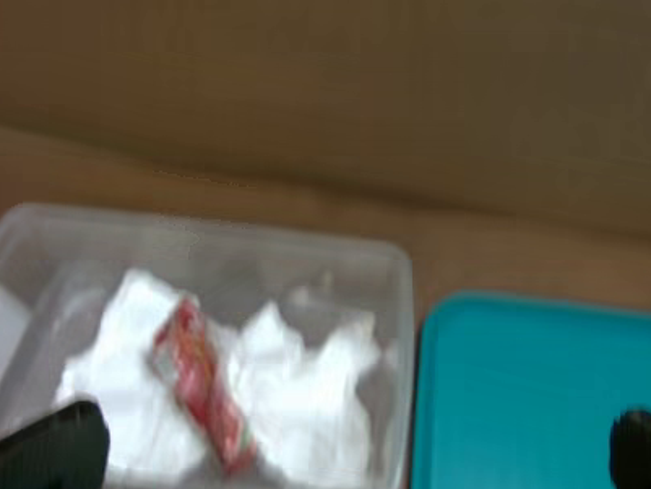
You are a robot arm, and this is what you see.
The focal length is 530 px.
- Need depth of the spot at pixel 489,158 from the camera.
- Roughly 48.6 cm
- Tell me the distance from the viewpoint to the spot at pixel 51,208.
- Roughly 41.9 cm
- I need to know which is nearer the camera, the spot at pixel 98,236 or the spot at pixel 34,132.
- The spot at pixel 98,236
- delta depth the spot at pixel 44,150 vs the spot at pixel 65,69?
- Roughly 8.8 cm
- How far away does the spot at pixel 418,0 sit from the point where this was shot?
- Roughly 37.4 cm
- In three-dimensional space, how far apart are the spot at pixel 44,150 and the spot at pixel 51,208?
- Roughly 22.0 cm
